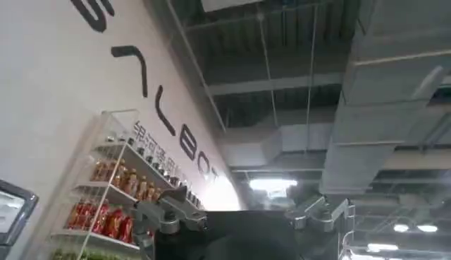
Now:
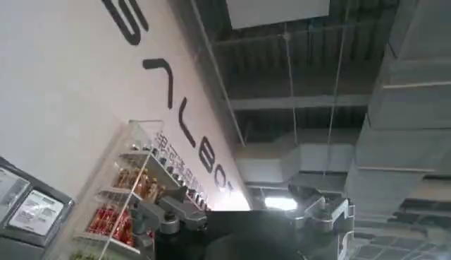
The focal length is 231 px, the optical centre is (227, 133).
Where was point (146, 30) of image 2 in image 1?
[112, 16]
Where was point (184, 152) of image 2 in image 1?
[164, 141]
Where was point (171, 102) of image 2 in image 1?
[146, 91]
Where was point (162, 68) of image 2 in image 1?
[133, 56]
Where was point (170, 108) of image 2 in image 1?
[145, 97]
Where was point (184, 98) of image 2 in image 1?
[160, 86]
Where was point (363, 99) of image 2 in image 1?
[338, 78]
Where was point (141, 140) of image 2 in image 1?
[117, 131]
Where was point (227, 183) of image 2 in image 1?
[211, 169]
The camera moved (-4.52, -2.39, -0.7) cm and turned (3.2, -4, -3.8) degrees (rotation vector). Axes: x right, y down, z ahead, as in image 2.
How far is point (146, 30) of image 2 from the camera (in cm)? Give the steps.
Match in image 1: (112, 16)
Lens distortion: small
Corrected for the turn = (112, 16) rotated by (-3.2, 4, 3.8) degrees = (141, 29)
Shift in x = 141 - 146 = -5 px, too small to triangulate
Depth by eye ≈ 206.5 cm
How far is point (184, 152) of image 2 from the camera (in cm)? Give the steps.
Match in image 1: (164, 141)
Lens distortion: small
Corrected for the turn = (164, 141) rotated by (-3.2, 4, 3.8) degrees = (180, 150)
Shift in x = 180 - 184 = -4 px, too small to triangulate
Depth by eye ≈ 265.4 cm
